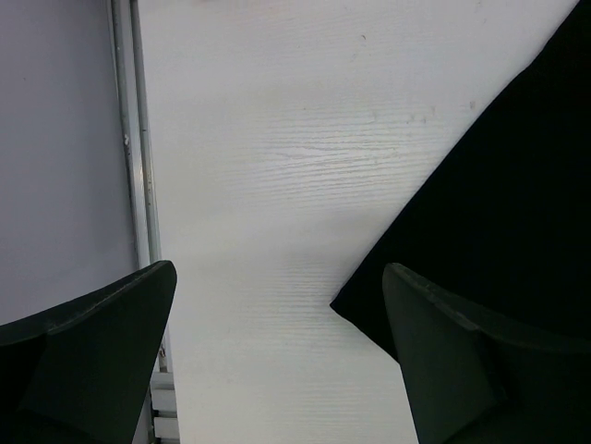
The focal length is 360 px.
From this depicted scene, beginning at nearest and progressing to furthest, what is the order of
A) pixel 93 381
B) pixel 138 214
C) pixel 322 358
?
pixel 93 381 < pixel 322 358 < pixel 138 214

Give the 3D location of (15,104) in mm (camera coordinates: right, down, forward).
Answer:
(-202, -90, 261)

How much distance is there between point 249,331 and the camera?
0.327 m

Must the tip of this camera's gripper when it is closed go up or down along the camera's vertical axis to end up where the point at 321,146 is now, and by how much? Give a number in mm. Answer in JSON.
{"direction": "up", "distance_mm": 85}

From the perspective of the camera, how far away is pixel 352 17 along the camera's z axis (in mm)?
291

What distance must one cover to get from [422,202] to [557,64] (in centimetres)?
13.9

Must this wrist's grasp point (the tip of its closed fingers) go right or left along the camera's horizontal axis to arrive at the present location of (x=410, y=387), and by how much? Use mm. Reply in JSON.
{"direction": "right", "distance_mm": 44}

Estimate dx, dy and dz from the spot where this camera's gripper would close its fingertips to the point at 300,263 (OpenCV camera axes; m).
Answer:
(0.013, 0.014, 0.165)

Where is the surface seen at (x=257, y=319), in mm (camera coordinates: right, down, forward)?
(-31, 82, 325)

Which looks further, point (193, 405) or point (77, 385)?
point (193, 405)

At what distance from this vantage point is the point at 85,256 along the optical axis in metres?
0.317

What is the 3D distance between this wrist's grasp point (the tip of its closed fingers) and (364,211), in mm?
169

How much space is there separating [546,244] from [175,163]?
12.37 inches

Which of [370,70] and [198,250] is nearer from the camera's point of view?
[370,70]

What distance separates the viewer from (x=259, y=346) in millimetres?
326

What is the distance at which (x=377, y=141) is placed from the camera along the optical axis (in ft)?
0.969

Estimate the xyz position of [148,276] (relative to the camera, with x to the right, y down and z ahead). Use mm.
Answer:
(-50, 17, 125)

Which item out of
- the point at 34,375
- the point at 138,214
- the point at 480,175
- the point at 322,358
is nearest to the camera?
the point at 34,375

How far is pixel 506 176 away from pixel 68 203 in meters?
0.357

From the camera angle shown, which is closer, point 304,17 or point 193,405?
point 304,17

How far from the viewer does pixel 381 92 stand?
29.2 centimetres

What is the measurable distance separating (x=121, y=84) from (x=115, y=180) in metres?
0.093

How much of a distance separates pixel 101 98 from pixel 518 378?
385mm

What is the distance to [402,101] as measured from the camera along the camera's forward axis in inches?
11.40

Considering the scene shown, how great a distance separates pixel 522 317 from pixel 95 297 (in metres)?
0.304

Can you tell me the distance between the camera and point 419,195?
0.291m

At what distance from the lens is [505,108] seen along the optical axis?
0.902ft
